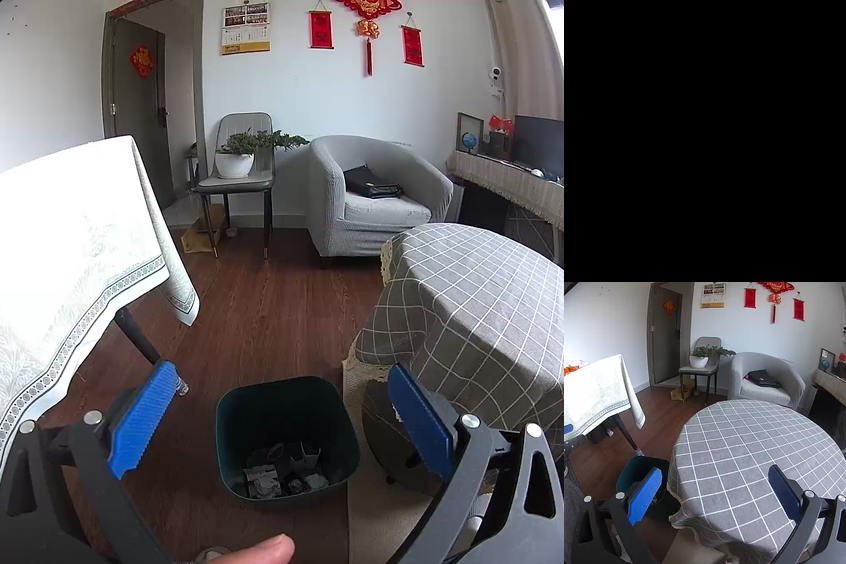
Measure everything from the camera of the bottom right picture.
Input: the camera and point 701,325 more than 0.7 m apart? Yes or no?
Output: Yes
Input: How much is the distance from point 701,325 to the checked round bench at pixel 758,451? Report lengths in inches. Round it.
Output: roughly 73 in
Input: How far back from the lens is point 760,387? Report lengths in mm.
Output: Roughly 1128 mm.
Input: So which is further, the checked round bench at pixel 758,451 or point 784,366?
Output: That's point 784,366.
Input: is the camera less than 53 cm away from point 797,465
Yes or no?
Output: Yes
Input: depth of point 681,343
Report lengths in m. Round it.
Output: 2.56 m, roughly.
